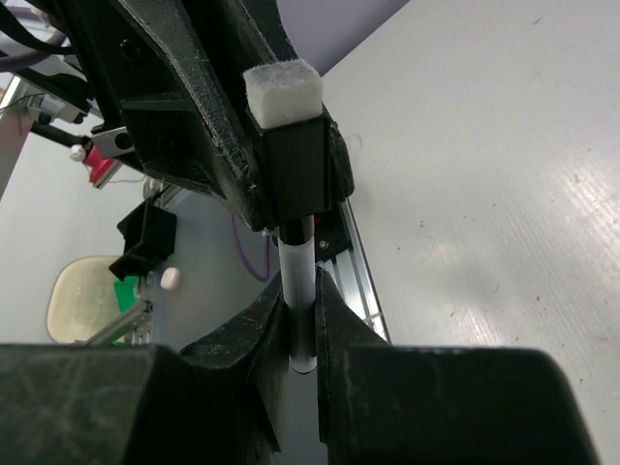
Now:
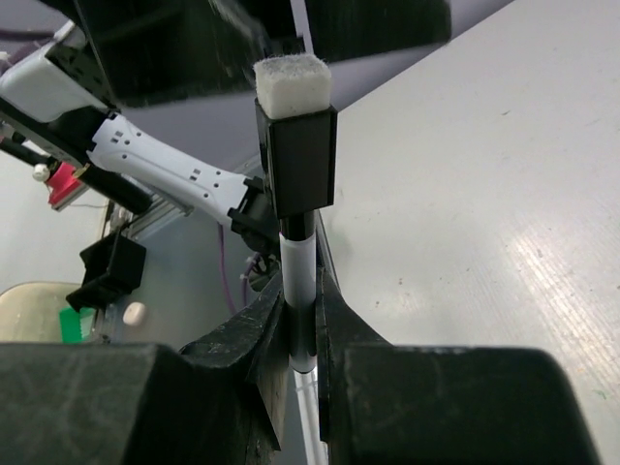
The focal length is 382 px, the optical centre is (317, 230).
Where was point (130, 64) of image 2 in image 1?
moved
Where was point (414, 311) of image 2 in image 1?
[437, 254]
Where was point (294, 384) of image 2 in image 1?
hidden
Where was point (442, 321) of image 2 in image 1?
[467, 262]
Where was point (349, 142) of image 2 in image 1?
[363, 82]
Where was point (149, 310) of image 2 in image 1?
[183, 274]
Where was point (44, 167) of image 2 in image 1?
[79, 147]
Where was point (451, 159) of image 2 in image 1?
[474, 84]
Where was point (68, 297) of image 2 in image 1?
[111, 268]
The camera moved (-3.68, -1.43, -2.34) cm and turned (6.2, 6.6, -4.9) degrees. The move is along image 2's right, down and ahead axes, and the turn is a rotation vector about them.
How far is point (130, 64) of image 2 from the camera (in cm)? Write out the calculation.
Match in image 1: it moved, so can't triangulate
Depth by eye ≈ 12.9 cm
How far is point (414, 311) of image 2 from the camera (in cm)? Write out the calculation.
Match in image 1: (437, 254)
Lens distortion: small
With the camera's turn undone = (437, 254) rotated by (-6.2, -6.6, 4.9) degrees = (387, 303)
Parallax in x = 387 - 414 = -27 px
Pixels from centre = 387 - 317 = 70 px
Depth = (focal length * move right - pixels from centre * move ahead) / parallax = (382 * (-3.68) - 70 * (-2.34)) / (-27) = (-1405.76 - (-163.8)) / (-27) = -1241.96 / (-27) = 46.0 cm
